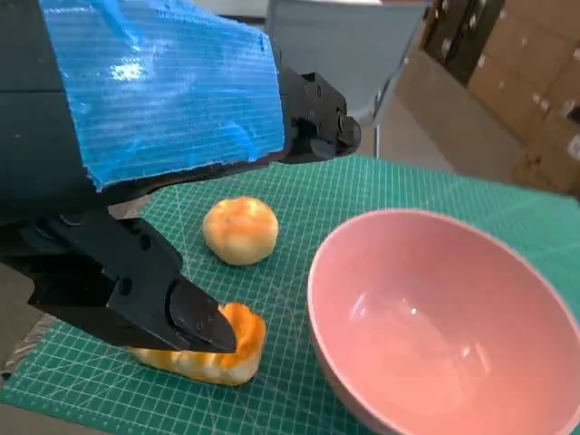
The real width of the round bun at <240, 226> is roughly 7.5 centimeters.
